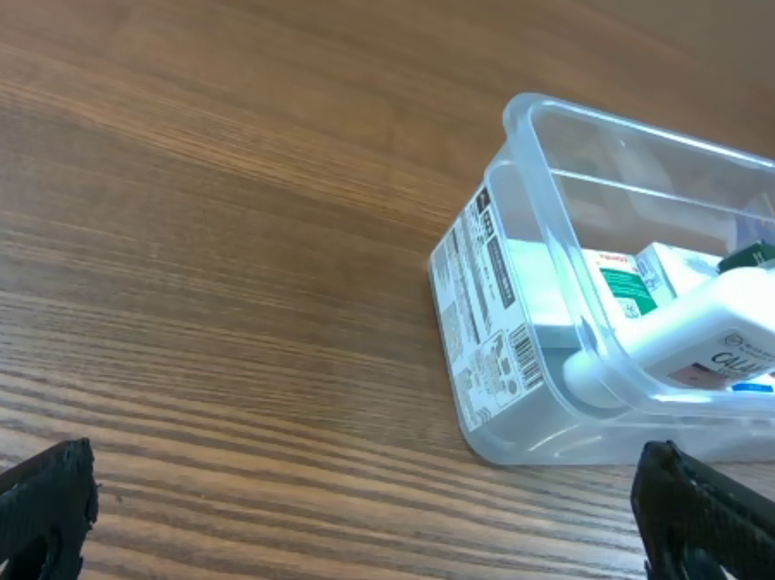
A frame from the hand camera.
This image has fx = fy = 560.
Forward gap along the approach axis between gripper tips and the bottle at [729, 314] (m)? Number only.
0.096
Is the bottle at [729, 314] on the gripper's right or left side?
right
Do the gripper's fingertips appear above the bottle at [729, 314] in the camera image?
no
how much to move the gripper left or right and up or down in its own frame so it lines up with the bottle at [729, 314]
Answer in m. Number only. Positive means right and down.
(0.126, 0.026)
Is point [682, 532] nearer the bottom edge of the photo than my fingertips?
yes
